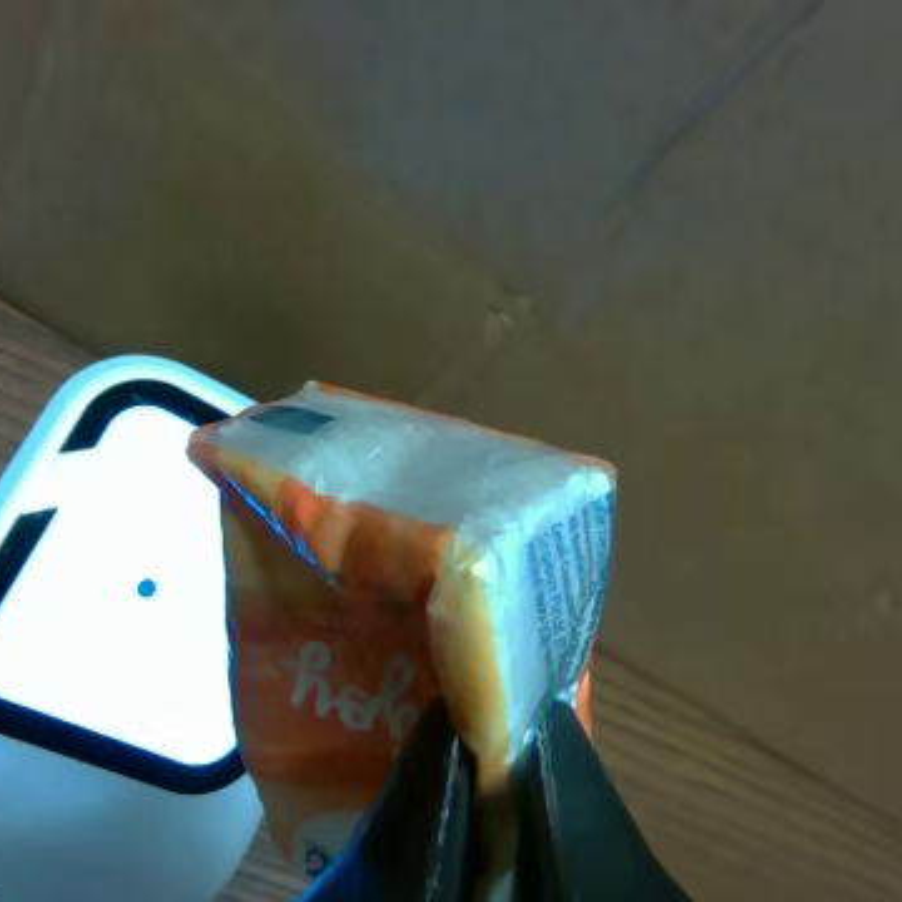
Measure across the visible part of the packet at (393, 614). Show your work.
Actual size ≈ 4.9 cm
Edges: (232, 642), (608, 579)
Apparent size = √((608 − 232)² + (642 − 579)²) = 381 px
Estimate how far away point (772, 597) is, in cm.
34.7
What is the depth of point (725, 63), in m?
0.196
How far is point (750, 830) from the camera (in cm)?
36.4
